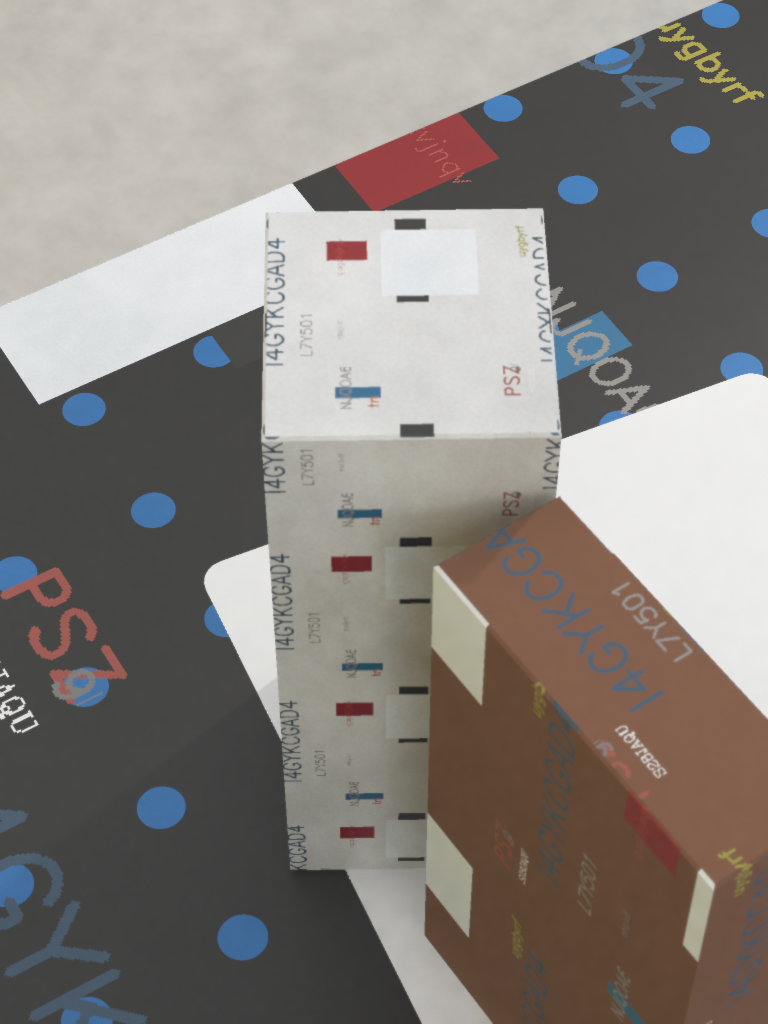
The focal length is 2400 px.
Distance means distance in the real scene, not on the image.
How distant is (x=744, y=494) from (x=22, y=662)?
238 millimetres

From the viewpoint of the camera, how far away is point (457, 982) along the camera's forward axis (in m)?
0.676

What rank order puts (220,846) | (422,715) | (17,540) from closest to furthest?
(422,715) < (220,846) < (17,540)

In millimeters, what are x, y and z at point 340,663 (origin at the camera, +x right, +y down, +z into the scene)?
(-11, 39, 612)

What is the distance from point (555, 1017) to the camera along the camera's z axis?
618 millimetres

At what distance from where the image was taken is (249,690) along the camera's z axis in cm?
73.6

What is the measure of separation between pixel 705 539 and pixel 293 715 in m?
0.194

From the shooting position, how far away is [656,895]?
52.1 cm

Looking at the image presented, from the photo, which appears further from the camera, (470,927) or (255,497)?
(255,497)

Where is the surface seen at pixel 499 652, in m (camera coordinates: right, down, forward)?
(0.026, 0.031, 0.533)

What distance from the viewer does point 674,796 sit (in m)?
0.505

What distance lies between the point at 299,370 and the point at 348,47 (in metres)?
1.507

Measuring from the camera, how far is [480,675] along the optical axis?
549 millimetres

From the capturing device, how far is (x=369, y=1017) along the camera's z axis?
0.670 m

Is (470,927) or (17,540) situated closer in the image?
(470,927)

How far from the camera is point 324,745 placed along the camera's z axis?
64.3 cm

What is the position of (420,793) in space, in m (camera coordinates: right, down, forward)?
(0.010, 0.078, 0.664)

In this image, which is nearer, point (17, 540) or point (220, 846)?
point (220, 846)

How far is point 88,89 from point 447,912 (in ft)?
4.694

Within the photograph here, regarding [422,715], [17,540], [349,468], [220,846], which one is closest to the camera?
[349,468]

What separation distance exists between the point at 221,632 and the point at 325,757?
0.111 m

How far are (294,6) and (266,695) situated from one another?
1.401m

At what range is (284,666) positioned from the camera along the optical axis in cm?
61.3
